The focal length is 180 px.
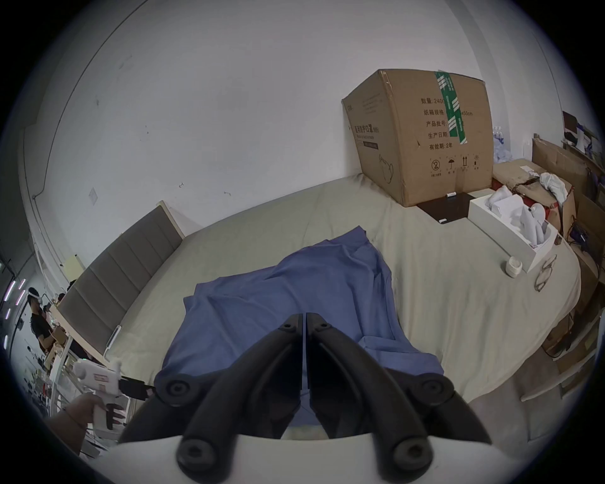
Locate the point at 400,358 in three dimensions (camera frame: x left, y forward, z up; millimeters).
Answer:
(-160, 222, -188)

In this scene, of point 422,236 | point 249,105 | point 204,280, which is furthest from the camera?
point 249,105

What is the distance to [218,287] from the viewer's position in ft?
1.806

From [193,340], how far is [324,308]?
0.359m

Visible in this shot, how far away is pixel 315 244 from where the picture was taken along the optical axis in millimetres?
568

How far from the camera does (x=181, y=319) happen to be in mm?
477

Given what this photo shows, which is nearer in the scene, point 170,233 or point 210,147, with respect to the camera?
point 210,147

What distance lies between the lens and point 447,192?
0.539m

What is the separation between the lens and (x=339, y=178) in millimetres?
1131

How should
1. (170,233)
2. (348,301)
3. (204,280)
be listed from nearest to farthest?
1. (348,301)
2. (204,280)
3. (170,233)

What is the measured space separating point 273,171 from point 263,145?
0.186m

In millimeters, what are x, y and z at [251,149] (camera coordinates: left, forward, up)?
(326, 1022, 597)

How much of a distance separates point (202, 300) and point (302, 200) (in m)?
0.721

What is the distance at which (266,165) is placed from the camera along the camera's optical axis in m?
1.087

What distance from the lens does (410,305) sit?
297 millimetres

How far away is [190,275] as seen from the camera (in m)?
0.711

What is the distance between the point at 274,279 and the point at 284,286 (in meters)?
0.045

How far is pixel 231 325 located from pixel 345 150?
111.4cm

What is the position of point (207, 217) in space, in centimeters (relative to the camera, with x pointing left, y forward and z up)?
(74.5, 127.7, 19.6)

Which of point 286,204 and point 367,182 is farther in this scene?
point 286,204

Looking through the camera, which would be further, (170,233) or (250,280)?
(170,233)

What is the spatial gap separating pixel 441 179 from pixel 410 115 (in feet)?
0.878

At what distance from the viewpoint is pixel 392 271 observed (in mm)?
382
